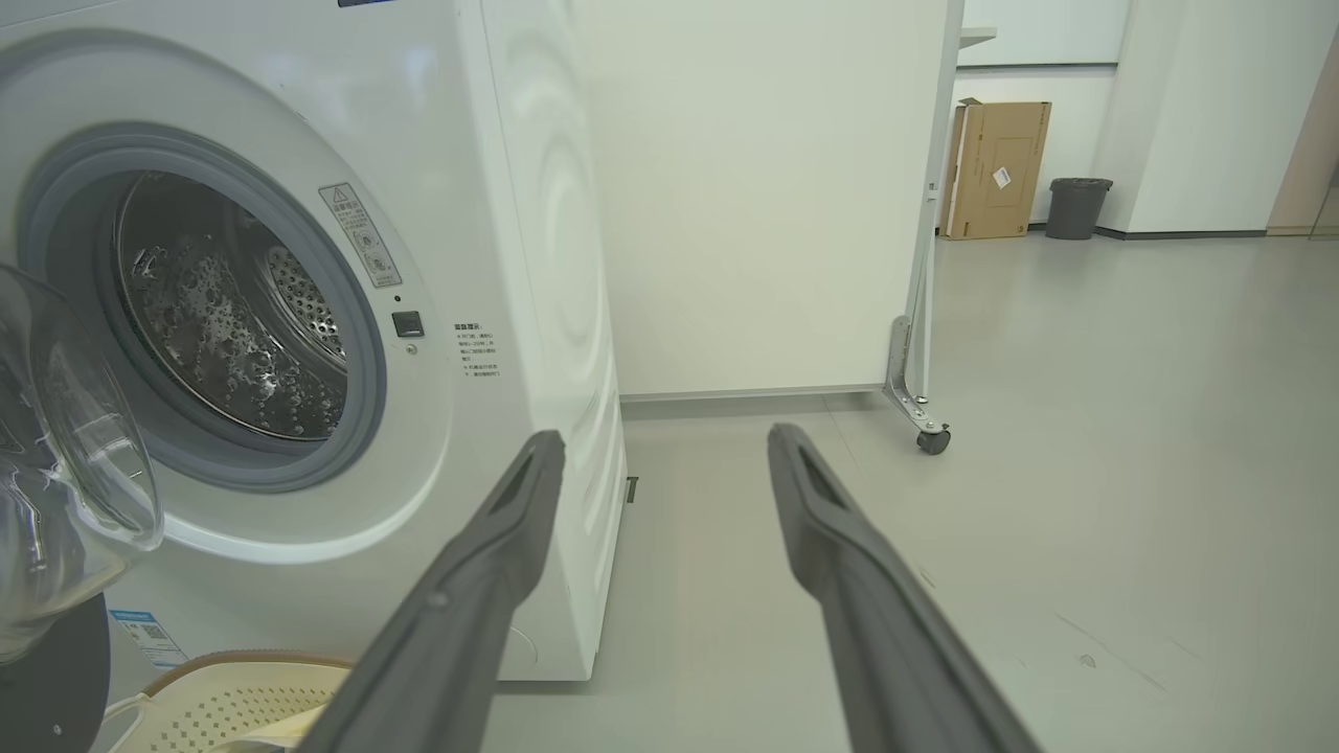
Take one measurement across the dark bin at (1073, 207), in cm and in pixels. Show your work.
Physical size ≈ 24.0 cm
Edge pixels: (1050, 205), (1100, 211)
Apparent size = √((1100 − 1050)² + (211 − 205)²) = 50 px
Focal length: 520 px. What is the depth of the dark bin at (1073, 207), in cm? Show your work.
Depth = focal length × physical size / apparent size = 520 × 24.0 / 50 = 249.6 cm
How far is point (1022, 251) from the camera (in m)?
2.40
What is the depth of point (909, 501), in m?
0.87
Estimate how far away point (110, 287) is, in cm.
46.1
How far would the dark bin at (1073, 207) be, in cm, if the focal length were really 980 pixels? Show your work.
Depth = focal length × physical size / apparent size = 980 × 24.0 / 50 = 470.4 cm
